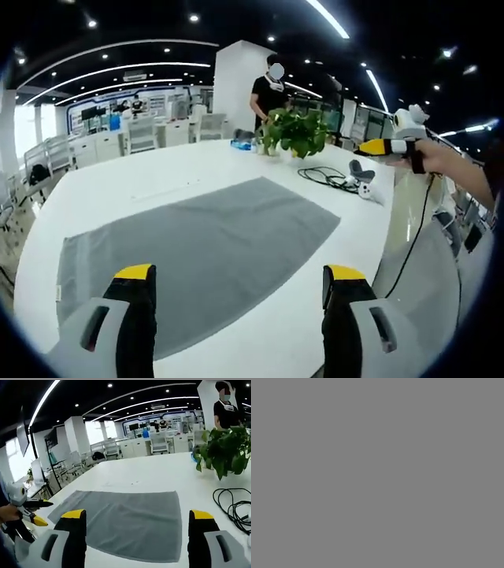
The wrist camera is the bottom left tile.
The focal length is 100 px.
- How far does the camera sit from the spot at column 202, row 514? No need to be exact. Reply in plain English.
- Close to 0.08 m.
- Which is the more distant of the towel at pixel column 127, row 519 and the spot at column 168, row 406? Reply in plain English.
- The spot at column 168, row 406 lies farther out.
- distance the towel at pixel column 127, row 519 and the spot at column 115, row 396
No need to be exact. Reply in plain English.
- About 4.51 m.
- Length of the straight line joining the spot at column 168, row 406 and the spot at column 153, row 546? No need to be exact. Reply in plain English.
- I'd say 6.82 m.
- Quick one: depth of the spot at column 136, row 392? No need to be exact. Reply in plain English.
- Looks like 3.06 m.
